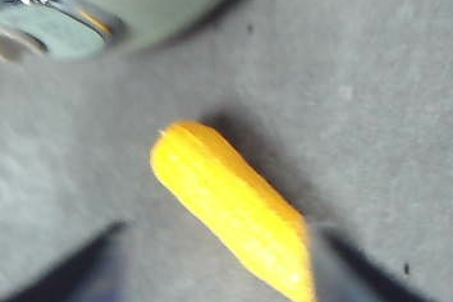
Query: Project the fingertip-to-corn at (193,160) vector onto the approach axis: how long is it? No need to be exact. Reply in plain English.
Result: Looks like 186 millimeters.
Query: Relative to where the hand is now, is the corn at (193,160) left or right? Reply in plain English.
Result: I'm going with left.
